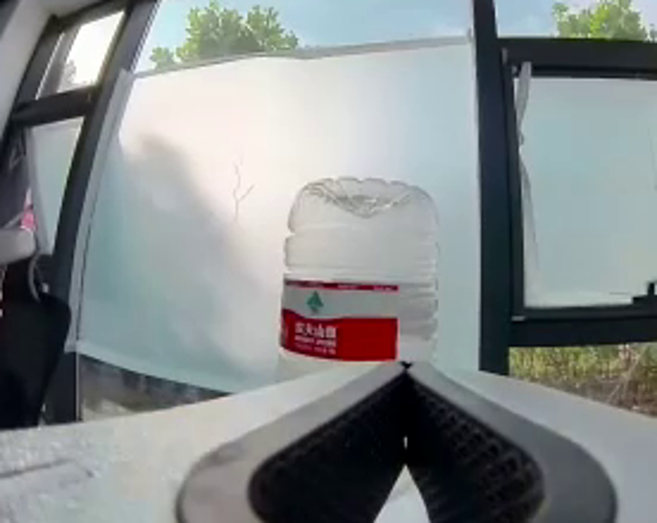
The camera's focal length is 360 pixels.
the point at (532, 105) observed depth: 87.2 cm.
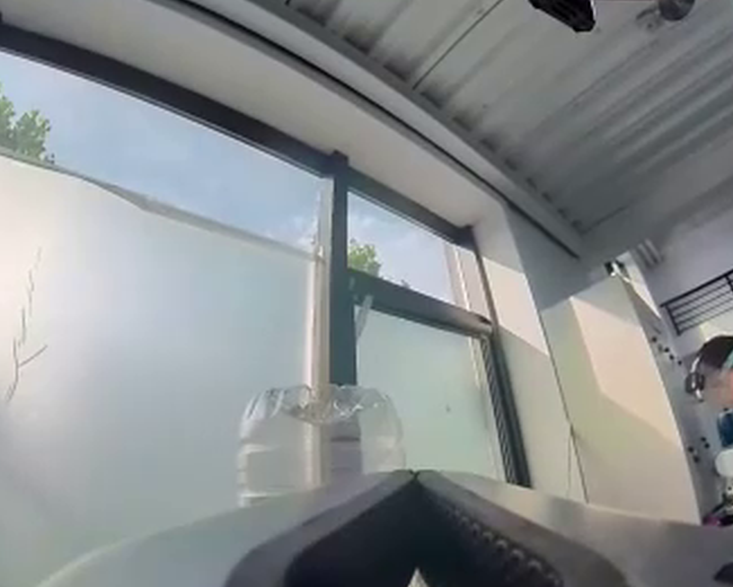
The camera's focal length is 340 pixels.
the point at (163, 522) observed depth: 64.6 cm.
